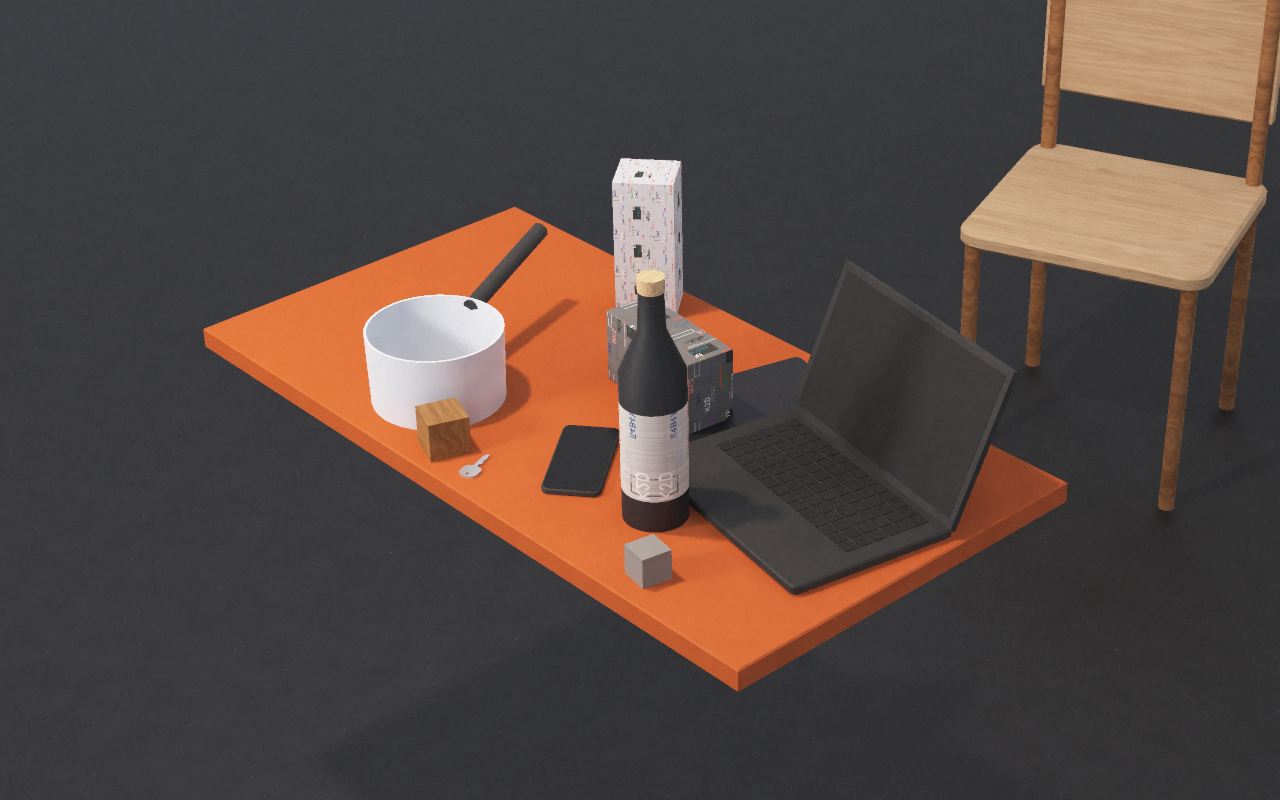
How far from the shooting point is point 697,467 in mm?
2720

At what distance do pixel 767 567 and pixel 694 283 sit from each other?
2.389m

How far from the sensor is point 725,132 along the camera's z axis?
555.0 centimetres

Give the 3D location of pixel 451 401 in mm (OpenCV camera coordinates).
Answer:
(-222, 2, 2788)

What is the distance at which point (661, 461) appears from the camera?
2583mm

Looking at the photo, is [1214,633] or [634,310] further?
[1214,633]

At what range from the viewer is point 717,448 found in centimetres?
275.5

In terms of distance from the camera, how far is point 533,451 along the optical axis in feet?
9.132

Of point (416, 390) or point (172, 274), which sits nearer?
point (416, 390)

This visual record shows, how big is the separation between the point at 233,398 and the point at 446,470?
1867 millimetres

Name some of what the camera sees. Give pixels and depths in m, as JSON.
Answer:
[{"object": "box", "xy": [647, 226], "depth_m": 2.991}, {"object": "phone", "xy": [581, 461], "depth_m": 2.746}]

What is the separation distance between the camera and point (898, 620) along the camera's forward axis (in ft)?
12.683

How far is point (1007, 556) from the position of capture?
4.018 metres

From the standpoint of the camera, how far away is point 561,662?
3788mm

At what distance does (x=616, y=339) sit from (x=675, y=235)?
0.198 metres

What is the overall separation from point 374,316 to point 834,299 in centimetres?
56.0

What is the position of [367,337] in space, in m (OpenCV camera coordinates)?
(-0.329, -0.075, 2.860)

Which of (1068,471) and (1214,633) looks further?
(1068,471)
